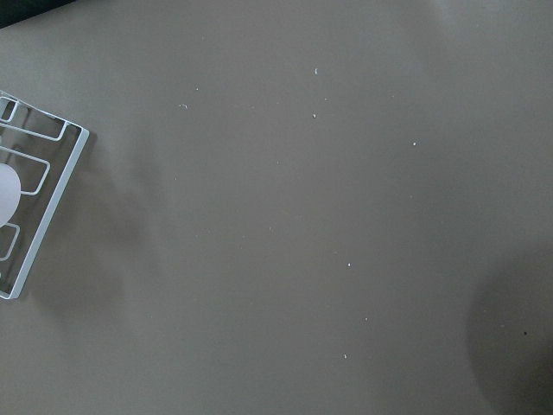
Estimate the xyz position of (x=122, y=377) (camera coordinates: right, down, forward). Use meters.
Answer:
(-0.177, 0.192, 0.460)

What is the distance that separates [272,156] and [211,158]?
7.4 centimetres

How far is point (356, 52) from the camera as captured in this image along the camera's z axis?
474mm

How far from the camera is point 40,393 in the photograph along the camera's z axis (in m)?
0.470

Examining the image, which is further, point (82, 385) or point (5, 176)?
point (82, 385)

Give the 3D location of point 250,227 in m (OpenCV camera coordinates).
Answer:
(-0.031, 0.021, 0.464)

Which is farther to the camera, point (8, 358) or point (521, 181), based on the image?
point (8, 358)

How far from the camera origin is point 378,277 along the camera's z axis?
0.439 meters

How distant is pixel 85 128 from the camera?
1.661 feet

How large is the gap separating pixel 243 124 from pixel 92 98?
20.0 cm

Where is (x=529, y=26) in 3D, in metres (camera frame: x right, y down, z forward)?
(0.286, -0.208, 0.453)

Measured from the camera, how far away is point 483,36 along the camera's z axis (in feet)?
1.503

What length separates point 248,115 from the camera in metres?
0.481

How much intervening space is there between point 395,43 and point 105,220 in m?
0.403

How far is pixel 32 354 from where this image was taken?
1.567ft

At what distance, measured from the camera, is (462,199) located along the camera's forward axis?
438 millimetres

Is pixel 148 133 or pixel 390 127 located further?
pixel 148 133

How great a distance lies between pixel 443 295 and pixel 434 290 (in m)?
0.010

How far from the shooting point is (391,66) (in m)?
0.467

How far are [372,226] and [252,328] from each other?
0.176m

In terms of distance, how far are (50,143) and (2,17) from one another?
0.626 feet
